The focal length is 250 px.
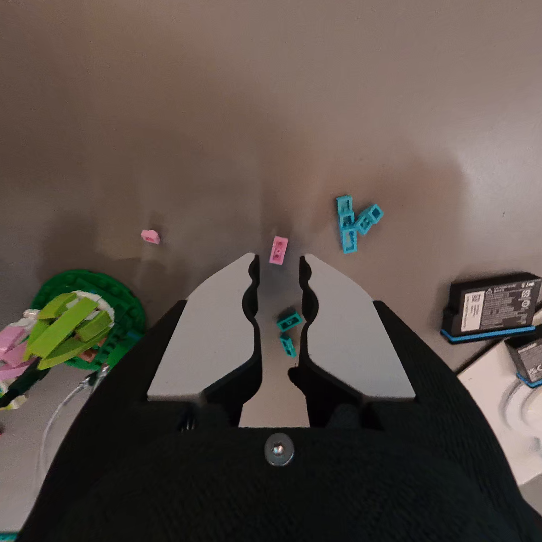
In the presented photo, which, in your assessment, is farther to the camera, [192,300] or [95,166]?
[95,166]

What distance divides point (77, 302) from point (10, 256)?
0.205 ft

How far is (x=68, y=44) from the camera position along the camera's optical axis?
0.389 ft

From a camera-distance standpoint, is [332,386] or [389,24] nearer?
[332,386]

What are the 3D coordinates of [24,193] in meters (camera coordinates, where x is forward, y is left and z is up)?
(0.143, 0.132, 0.042)

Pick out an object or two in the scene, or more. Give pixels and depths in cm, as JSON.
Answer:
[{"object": "pink brick", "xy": [278, 250], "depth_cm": 14.8}, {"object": "white box", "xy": [513, 447], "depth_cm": 21.6}, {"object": "grey tabletop", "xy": [273, 102], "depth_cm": 12.5}]

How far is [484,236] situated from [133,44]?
21.0 cm

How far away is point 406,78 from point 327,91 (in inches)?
1.51

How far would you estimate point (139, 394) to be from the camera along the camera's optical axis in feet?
0.21

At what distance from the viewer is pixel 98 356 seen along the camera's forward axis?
0.16 m

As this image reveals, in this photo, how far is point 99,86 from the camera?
0.12 metres

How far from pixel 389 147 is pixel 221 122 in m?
0.09

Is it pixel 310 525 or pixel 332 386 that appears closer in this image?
pixel 310 525

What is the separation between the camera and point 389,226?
0.15 m

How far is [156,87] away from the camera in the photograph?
12.4 cm

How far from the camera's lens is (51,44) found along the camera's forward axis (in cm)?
11.9

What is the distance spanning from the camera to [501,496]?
44 millimetres

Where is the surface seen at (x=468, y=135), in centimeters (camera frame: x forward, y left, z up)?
(12.9, -10.4, 7.1)
